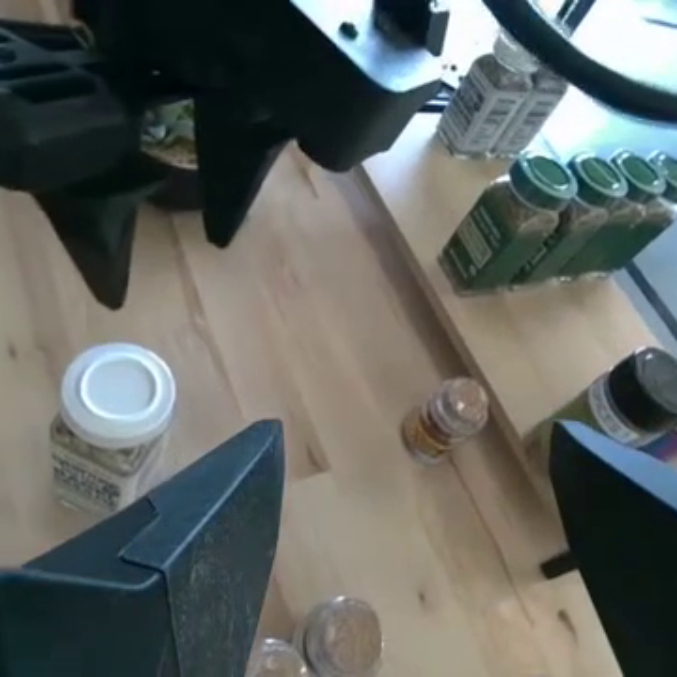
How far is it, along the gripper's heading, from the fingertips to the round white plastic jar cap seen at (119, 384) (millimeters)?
133 mm
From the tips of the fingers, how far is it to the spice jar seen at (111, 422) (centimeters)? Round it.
17 cm
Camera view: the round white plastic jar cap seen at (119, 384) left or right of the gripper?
left
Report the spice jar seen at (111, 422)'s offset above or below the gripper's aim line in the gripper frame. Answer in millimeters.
down: 59 mm
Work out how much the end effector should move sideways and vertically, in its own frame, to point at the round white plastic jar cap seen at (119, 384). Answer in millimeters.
left: 111 mm, then down: 50 mm
